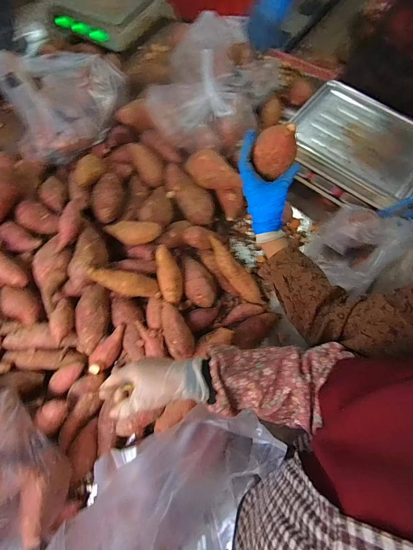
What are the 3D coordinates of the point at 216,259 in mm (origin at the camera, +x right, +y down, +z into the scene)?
(23, -36, 651)

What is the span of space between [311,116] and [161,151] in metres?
0.400

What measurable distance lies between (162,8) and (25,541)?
1.427m

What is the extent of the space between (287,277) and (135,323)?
1.088 ft

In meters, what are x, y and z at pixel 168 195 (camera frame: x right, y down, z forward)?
(-0.097, -0.206, 0.719)

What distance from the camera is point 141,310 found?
64.5 centimetres

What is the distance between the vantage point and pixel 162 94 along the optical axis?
669mm

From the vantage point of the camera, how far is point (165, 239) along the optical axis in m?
0.663

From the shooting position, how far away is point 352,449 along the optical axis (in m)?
0.219

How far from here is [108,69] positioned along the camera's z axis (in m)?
0.713

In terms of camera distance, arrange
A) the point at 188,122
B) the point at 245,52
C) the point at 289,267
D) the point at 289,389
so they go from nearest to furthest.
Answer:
1. the point at 289,389
2. the point at 289,267
3. the point at 188,122
4. the point at 245,52

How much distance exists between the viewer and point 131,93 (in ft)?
2.851

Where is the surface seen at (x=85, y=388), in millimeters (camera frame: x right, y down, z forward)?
(-242, 227, 578)

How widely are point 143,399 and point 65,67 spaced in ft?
2.562

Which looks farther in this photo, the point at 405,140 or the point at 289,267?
the point at 405,140

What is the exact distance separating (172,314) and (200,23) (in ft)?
2.662

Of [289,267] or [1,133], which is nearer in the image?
[289,267]

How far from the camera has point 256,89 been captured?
865 mm

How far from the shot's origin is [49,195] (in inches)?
26.05

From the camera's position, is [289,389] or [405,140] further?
[405,140]

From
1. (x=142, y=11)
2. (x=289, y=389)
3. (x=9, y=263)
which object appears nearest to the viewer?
(x=289, y=389)

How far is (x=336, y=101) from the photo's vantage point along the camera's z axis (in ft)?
2.425

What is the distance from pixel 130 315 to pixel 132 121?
49.9 cm
